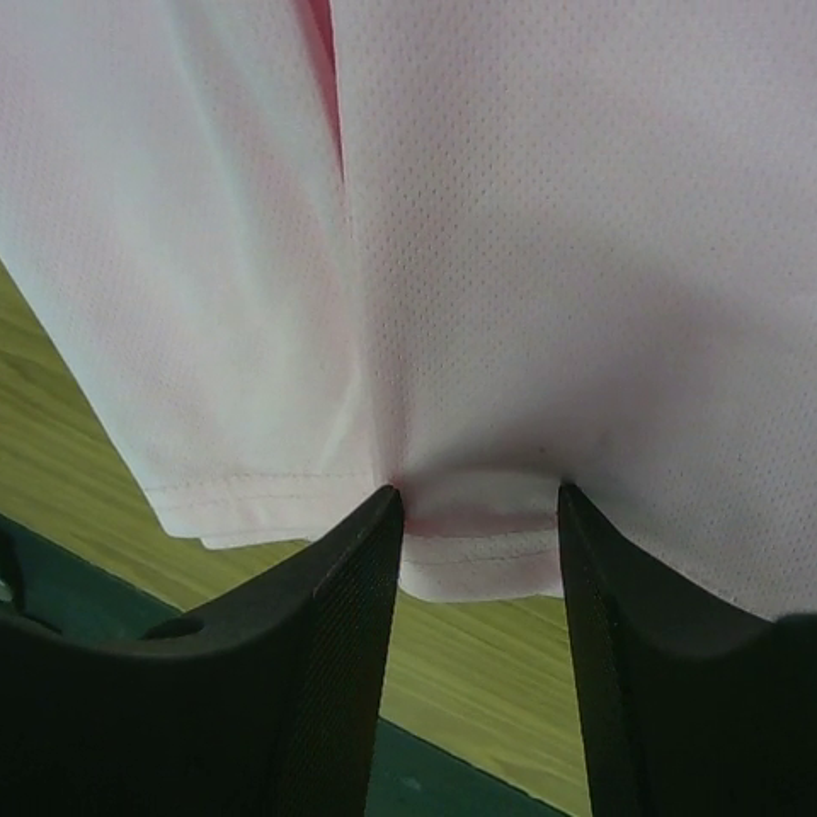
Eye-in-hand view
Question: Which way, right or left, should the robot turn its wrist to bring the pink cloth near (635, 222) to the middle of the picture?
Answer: Right.

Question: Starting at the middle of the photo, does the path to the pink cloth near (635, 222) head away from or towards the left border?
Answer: Away from.

